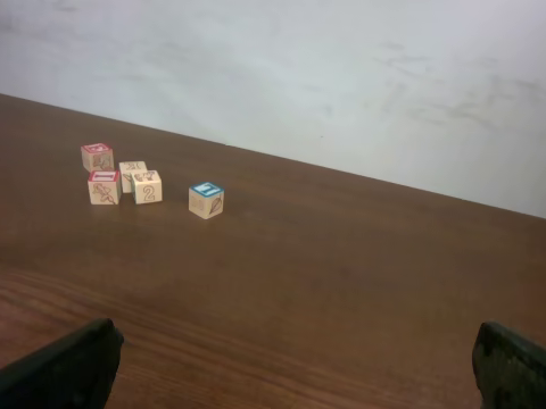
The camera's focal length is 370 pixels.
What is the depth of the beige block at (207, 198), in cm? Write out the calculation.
Physical span ~ 4.3 cm
Opposite edges: (207, 183), (207, 218)
Span in the image = 218 - 183 = 35 px
Distance = focal length * physical span / span in the image = 370 * 4.3 / 35 = 45.5 cm
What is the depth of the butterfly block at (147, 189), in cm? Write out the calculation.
Physical span ~ 3.7 cm
Opposite edges: (145, 172), (149, 202)
Span in the image = sqrt((149 - 145)**2 + (202 - 172)**2) = 30 px
Distance = focal length * physical span / span in the image = 370 * 3.7 / 30 = 45.6 cm
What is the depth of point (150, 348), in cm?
28.0
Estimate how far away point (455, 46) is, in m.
0.510
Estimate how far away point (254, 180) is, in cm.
55.4
